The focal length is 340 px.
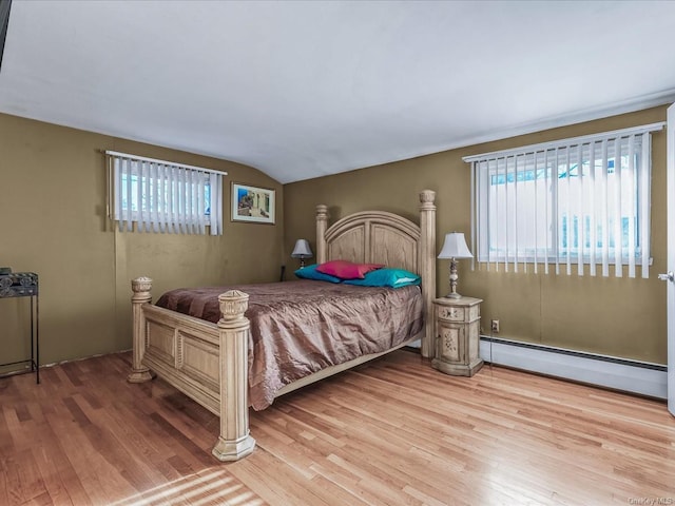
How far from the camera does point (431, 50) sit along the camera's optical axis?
6.53 feet

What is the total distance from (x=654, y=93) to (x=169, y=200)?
4.46 metres

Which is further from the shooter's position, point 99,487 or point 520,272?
point 520,272

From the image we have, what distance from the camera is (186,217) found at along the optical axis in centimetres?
409

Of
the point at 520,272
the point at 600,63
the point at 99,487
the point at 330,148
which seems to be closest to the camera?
the point at 99,487

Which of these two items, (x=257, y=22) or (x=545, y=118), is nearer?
(x=257, y=22)

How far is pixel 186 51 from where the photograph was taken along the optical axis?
204cm

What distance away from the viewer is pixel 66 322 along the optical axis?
3.35 m

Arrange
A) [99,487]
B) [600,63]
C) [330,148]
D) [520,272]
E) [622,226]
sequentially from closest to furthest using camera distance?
[99,487], [600,63], [622,226], [520,272], [330,148]

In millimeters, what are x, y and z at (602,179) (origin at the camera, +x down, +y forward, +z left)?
(-570, 2684, -2063)

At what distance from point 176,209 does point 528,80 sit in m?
3.63

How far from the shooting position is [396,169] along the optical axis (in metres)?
4.07

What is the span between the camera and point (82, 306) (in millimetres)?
3445

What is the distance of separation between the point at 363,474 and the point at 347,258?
112 inches

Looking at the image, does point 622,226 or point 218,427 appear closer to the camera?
point 218,427

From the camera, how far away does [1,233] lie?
3.04 meters

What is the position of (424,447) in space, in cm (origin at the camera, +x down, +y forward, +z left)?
(108, 192, -48)

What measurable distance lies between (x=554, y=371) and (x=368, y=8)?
308cm

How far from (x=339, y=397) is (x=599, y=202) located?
2.53m

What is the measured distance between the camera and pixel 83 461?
180 centimetres

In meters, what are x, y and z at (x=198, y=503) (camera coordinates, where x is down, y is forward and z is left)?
(1.09, 1.50, 0.60)

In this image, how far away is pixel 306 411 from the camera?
2373 millimetres

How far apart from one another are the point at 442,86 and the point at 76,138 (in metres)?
3.47
